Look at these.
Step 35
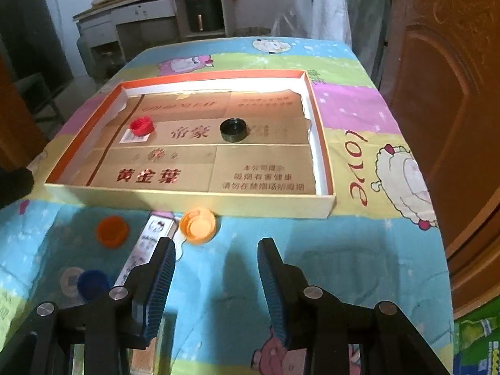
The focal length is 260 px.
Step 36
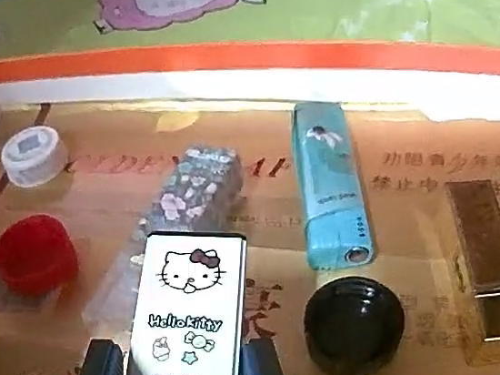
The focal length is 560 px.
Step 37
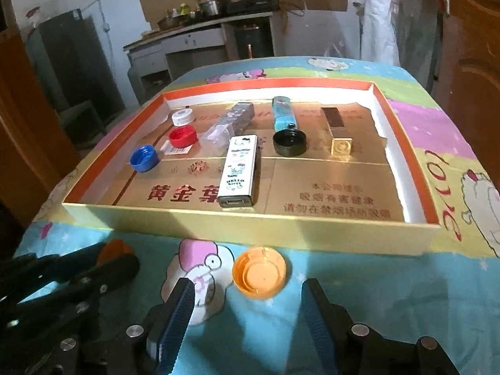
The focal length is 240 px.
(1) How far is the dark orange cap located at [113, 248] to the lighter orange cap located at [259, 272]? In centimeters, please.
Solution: 10.5 centimetres
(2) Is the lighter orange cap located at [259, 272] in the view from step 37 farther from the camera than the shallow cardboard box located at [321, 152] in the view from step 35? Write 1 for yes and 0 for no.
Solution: 0
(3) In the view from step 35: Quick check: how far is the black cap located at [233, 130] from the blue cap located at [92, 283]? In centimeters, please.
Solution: 20.8 centimetres
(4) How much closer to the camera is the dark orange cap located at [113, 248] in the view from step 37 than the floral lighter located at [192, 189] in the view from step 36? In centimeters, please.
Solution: 4.0 centimetres
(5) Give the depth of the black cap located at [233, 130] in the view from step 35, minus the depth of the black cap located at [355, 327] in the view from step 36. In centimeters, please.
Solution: 12.1 centimetres
